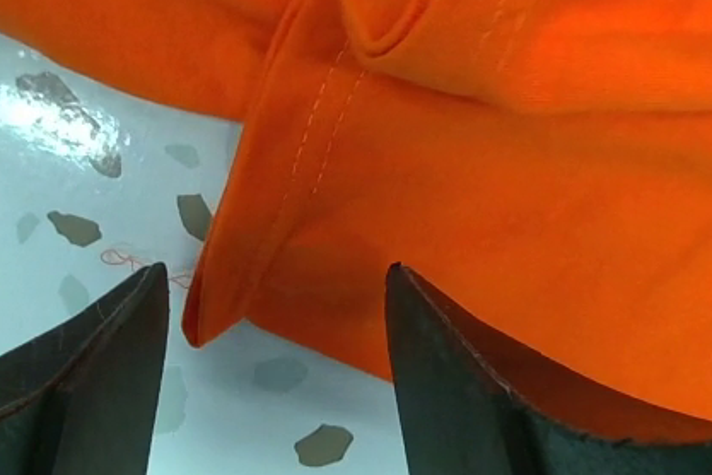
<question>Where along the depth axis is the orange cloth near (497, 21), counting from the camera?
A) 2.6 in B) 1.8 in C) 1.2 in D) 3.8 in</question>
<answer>D</answer>
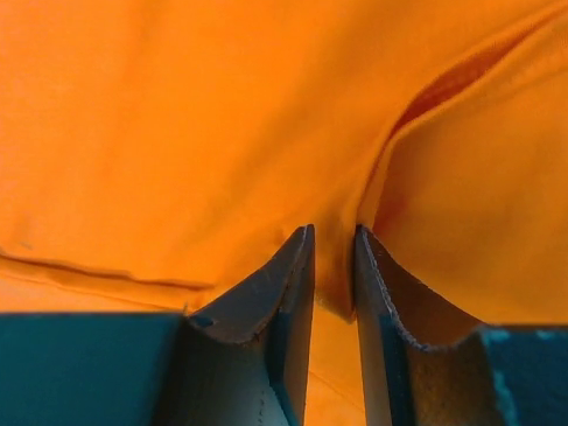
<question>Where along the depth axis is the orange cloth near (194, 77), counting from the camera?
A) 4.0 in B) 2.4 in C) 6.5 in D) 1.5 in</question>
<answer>C</answer>
